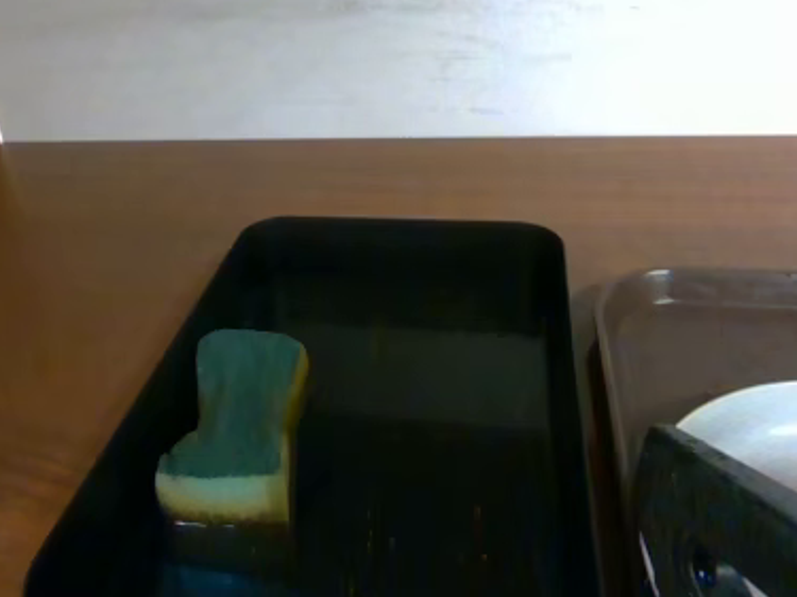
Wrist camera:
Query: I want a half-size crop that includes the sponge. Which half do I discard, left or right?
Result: right
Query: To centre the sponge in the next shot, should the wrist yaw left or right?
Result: left
